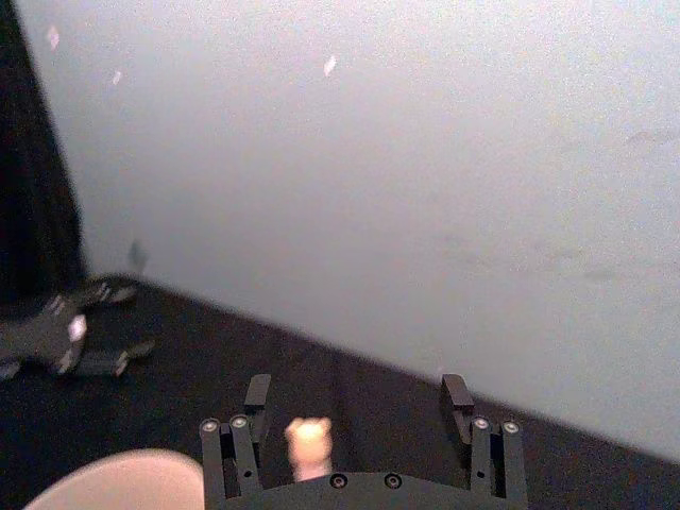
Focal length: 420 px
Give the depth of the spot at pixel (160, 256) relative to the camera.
About 0.775 meters.
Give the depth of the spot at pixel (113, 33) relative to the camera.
About 0.660 meters.
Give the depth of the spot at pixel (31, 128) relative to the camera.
About 0.823 meters.
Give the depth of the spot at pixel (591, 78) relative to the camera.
About 0.335 meters.
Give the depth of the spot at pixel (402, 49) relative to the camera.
About 0.414 meters.
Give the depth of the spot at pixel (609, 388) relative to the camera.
About 0.399 meters.
